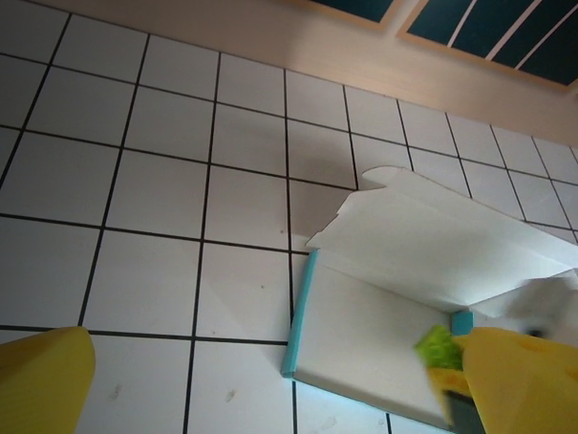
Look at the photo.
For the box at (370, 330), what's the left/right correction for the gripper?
Right 10.5cm
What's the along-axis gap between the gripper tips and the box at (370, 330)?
24.4cm
